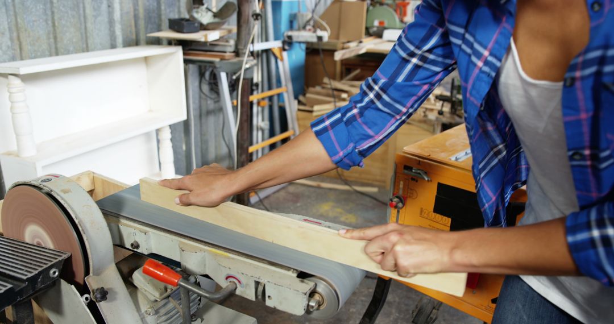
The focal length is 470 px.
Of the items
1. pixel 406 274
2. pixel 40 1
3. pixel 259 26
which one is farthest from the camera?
pixel 259 26

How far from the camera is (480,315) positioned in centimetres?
155

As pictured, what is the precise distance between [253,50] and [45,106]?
3.79 ft

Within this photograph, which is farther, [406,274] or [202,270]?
[202,270]

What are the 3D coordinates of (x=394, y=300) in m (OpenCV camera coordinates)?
(0.41, 0.65, 2.20)

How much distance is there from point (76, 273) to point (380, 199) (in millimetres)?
2509

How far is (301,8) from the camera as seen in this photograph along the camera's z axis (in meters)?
3.58

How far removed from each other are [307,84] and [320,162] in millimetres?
3098

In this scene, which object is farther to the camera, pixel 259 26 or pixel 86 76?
pixel 259 26

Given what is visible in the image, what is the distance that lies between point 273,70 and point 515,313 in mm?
2605

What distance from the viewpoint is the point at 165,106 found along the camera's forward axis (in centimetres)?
240

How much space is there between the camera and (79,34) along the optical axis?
207 cm

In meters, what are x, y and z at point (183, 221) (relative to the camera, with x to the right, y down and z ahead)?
(-0.29, 0.14, 1.10)

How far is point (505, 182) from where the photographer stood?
104 centimetres

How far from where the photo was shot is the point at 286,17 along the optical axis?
11.1 ft

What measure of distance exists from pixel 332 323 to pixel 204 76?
5.37ft

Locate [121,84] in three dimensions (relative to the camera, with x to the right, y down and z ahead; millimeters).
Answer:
(-902, -378, 2281)

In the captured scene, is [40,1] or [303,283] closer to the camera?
[303,283]

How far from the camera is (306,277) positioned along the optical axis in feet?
2.99

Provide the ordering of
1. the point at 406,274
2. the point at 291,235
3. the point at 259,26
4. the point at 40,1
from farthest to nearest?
the point at 259,26
the point at 40,1
the point at 291,235
the point at 406,274

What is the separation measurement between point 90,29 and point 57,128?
48 cm

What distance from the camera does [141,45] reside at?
236 cm

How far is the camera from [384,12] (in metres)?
4.04
